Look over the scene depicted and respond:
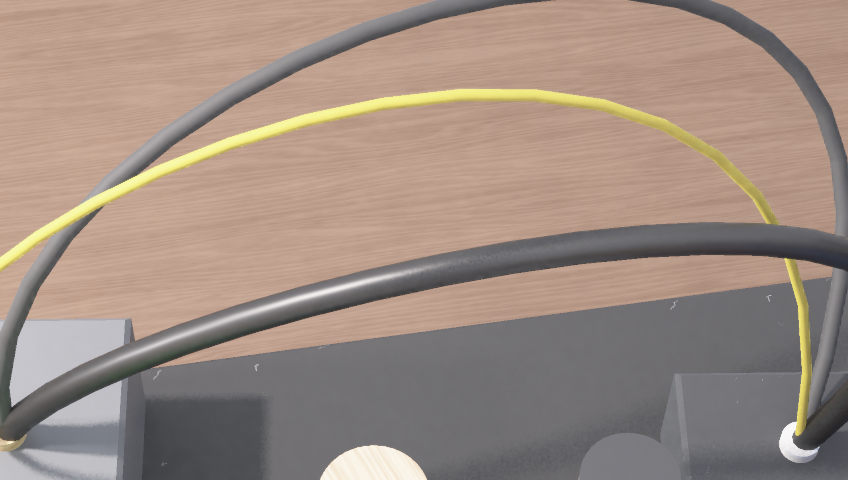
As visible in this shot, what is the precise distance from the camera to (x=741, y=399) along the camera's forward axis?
81.2cm

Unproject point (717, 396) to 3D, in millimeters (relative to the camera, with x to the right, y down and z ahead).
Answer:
(108, 58, 812)

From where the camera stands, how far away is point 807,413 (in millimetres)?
800

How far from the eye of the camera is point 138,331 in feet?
5.541

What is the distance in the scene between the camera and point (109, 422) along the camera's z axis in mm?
782

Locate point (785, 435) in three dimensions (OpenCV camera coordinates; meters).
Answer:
(0.131, 0.071, 0.798)

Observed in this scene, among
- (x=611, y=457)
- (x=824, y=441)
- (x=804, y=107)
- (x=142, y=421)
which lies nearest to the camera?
(x=611, y=457)

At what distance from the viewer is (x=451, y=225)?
1.749m

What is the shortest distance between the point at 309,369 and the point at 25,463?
14.1 centimetres

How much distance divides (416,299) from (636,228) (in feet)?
3.405

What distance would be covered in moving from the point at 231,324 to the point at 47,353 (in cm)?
12.5

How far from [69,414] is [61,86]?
106.3 centimetres

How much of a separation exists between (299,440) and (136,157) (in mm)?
205

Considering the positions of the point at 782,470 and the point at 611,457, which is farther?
the point at 782,470

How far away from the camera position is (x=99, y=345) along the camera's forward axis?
2.622 feet

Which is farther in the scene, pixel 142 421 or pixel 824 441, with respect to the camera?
pixel 142 421

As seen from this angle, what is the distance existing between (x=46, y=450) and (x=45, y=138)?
3.405 feet

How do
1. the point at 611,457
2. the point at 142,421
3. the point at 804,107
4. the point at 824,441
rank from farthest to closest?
1. the point at 804,107
2. the point at 142,421
3. the point at 824,441
4. the point at 611,457

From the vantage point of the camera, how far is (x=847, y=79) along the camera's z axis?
1.838 meters

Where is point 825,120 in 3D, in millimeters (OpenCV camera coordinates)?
(143, -43, 788)

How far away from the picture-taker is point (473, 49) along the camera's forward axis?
1.847 meters

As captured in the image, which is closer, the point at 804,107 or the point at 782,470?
the point at 782,470

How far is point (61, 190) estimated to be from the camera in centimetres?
175.9
